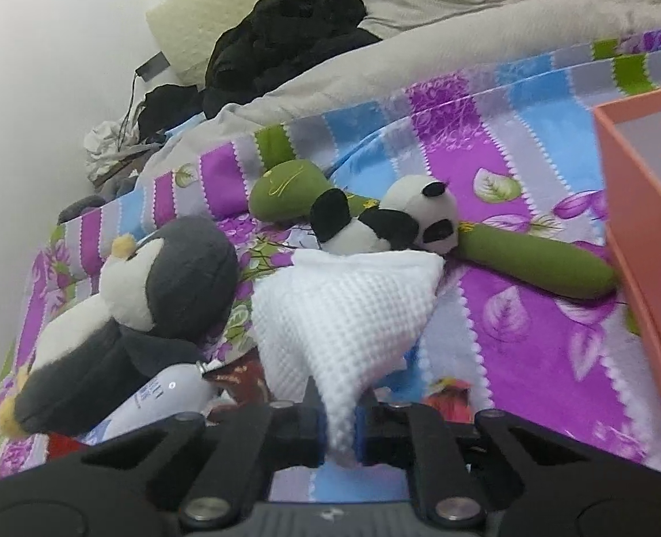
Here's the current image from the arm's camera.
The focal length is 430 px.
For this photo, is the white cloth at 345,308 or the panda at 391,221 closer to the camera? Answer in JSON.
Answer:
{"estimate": "white cloth"}
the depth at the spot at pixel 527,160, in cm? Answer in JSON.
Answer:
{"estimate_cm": 37.0}
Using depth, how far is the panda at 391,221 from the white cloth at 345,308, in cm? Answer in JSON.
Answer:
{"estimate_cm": 16.6}
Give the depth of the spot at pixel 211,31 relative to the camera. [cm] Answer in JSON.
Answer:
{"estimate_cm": 159.4}
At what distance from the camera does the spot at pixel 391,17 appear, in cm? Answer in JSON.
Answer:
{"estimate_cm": 79.6}
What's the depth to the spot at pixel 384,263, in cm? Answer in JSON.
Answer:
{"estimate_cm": 17.7}
